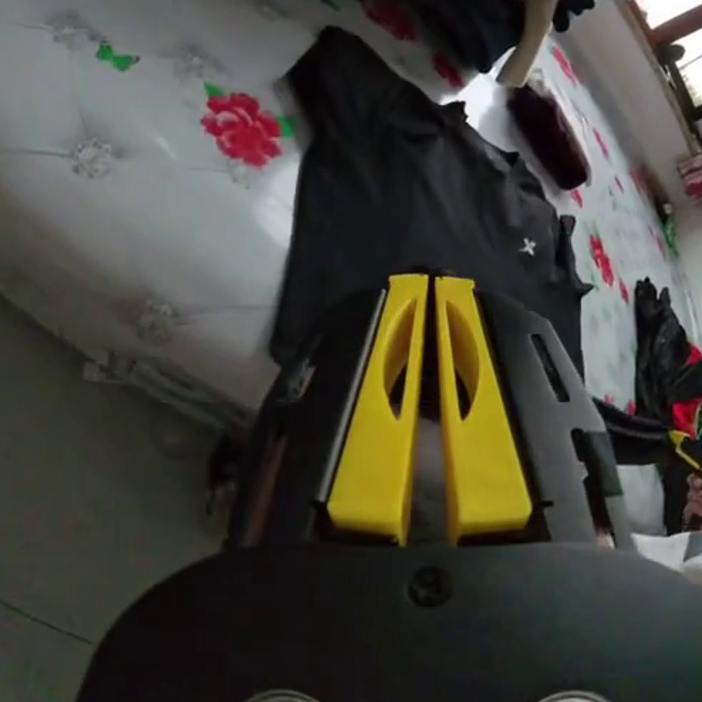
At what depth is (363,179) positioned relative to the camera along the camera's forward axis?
1.459 feet

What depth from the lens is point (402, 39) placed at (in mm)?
603

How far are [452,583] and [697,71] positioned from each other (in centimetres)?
313.2

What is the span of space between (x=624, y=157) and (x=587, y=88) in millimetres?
445

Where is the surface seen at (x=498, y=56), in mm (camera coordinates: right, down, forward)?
(278, -597, 626)

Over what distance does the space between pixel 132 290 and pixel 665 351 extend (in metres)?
1.330

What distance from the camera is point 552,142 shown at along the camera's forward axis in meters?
0.805

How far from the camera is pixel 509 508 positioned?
0.064 m

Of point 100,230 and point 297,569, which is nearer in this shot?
point 297,569

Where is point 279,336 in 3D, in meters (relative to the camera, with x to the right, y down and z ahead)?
(-0.068, -0.013, 0.382)

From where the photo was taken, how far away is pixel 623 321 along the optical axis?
0.998 metres

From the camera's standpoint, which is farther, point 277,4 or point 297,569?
point 277,4

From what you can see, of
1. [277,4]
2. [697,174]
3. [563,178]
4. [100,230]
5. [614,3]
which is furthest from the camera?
[697,174]

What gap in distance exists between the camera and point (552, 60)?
4.188ft

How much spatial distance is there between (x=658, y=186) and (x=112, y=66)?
298.5 centimetres

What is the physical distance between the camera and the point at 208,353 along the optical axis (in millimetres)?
360

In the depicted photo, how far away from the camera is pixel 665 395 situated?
0.964 metres

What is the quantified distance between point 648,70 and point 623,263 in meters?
1.524

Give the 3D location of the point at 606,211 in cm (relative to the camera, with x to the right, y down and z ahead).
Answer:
(89.8, -48.1, 115.9)

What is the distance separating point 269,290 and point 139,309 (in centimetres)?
12.0

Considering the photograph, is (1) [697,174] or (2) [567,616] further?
(1) [697,174]

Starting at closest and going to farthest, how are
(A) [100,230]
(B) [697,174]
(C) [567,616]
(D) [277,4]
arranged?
(C) [567,616] < (A) [100,230] < (D) [277,4] < (B) [697,174]

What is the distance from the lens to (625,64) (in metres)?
1.504
